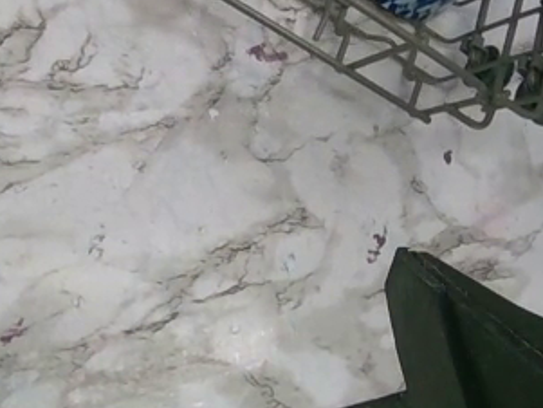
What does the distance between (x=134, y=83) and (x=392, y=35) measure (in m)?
0.178

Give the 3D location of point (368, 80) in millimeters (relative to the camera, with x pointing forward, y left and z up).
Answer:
(435, -59, 76)

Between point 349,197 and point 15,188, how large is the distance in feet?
0.643

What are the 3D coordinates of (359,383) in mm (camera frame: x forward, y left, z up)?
(428, -52, -106)

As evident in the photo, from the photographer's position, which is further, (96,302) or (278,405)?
(278,405)

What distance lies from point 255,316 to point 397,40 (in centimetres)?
19.9

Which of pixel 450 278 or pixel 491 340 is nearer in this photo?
pixel 491 340

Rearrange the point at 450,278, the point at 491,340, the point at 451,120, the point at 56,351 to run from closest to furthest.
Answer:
the point at 491,340 → the point at 450,278 → the point at 56,351 → the point at 451,120

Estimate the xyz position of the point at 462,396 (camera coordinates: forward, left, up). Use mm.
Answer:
(115, -30, -30)

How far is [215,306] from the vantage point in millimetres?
381

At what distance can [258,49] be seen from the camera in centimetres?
40.3

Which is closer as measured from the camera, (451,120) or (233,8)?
(233,8)

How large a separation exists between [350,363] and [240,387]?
74mm

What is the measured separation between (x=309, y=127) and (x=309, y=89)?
2.3 cm

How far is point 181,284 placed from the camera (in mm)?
372

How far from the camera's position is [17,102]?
0.332 m

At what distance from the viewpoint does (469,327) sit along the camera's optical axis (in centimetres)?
11.1

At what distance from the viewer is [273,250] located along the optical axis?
1.316 ft

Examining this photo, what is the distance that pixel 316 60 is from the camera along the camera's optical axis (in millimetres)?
423

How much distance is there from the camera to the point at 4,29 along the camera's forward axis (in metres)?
0.330

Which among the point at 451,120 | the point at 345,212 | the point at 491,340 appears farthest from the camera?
the point at 451,120

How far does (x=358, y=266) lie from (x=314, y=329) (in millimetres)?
48

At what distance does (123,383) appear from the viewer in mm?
353
